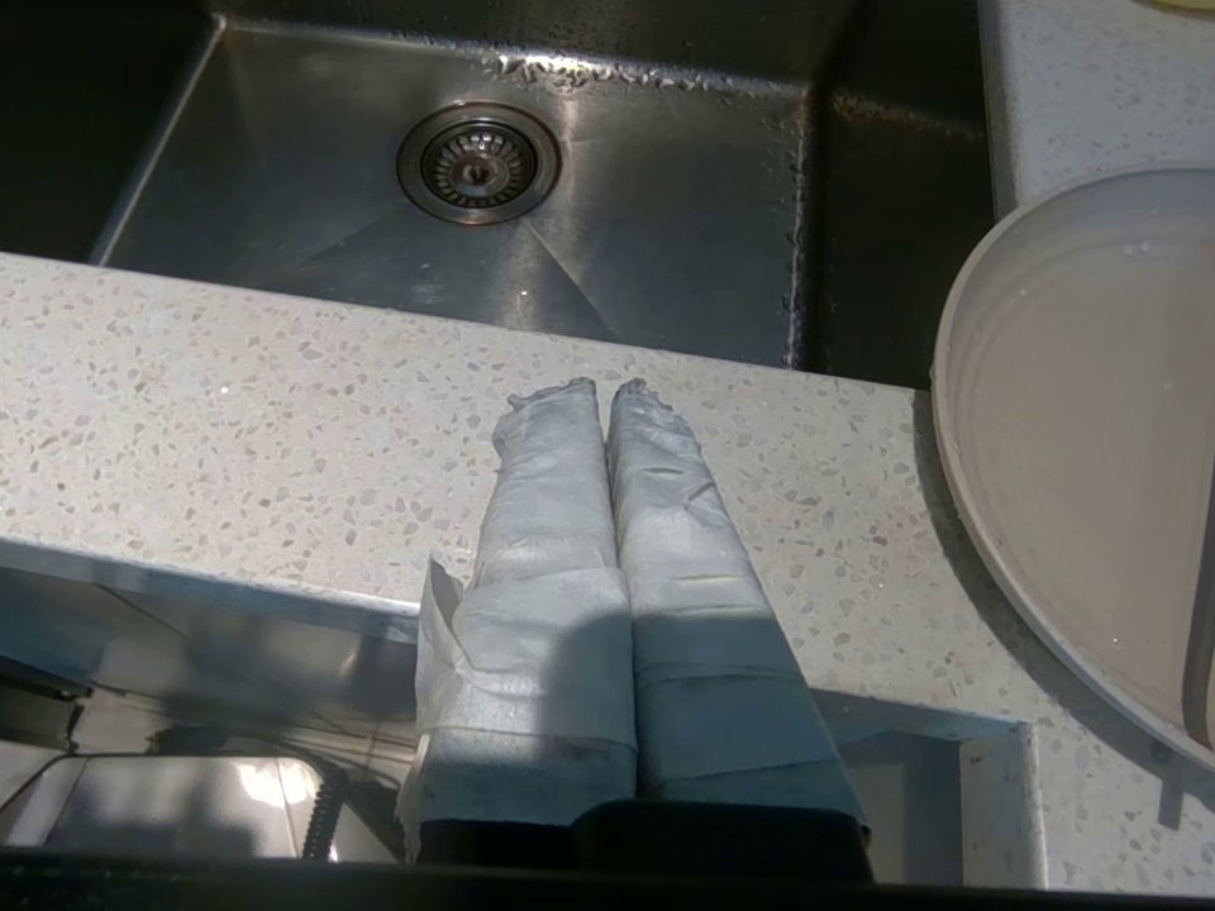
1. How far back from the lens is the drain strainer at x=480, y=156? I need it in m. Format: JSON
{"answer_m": 0.60}
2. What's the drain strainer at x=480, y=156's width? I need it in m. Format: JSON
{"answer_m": 0.12}
